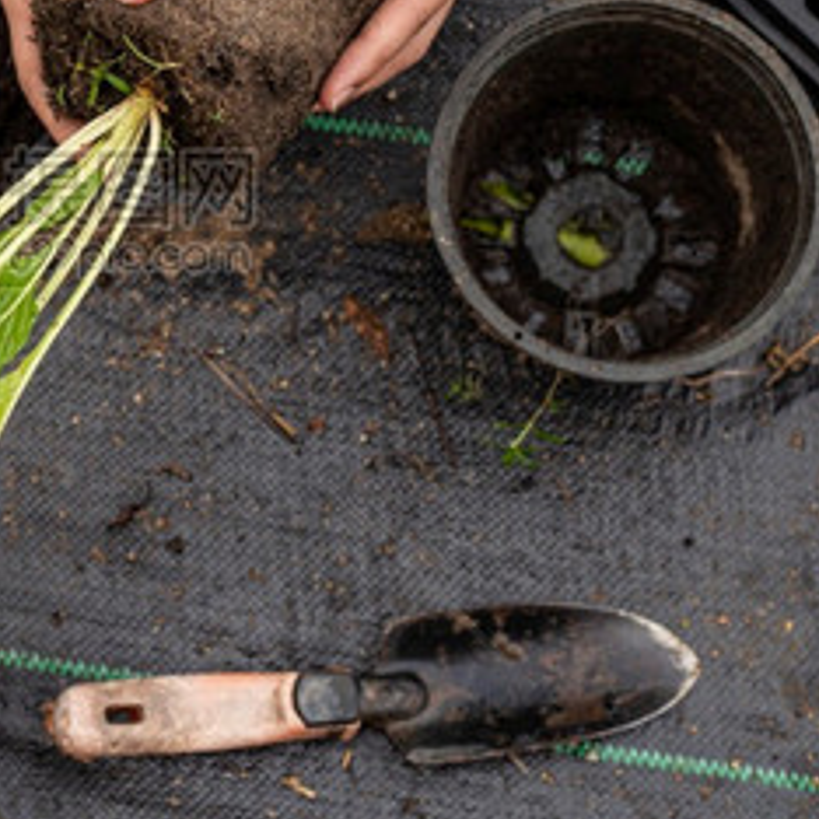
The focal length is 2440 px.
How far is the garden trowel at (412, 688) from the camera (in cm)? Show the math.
Endpoints: (52, 745), (695, 651)
Real span ~ 27.4 cm
Apparent span = sqrt((695 - 52)**2 + (745 - 651)**2) = 650 px
Depth = focal length * real span / apparent span = 2440 * 27.4 / 650 = 102.9 cm
